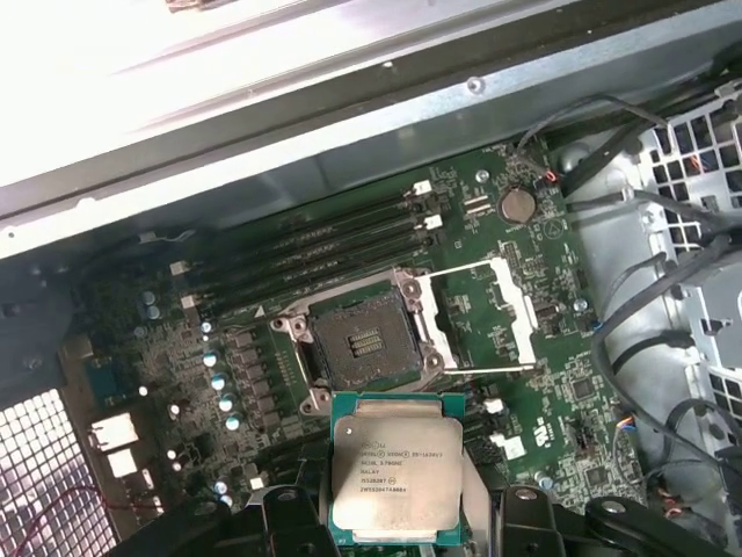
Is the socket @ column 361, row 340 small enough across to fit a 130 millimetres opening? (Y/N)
Y

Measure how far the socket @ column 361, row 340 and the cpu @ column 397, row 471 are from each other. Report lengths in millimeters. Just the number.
139

